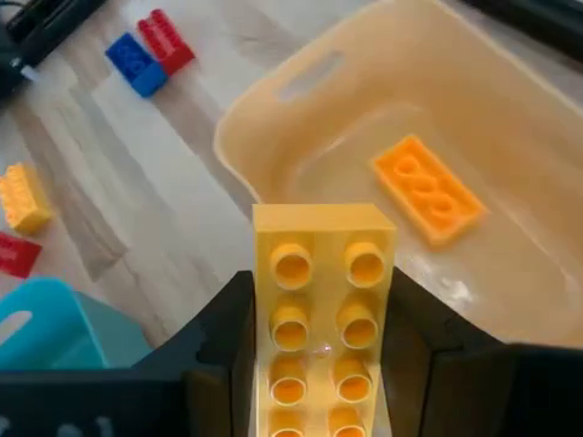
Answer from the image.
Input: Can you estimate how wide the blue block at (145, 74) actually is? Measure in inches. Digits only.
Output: 1.2
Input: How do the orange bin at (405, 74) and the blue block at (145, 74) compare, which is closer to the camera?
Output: orange bin
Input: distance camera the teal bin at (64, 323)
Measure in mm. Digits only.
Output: 273
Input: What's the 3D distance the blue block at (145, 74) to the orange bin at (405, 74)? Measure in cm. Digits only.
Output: 22.4
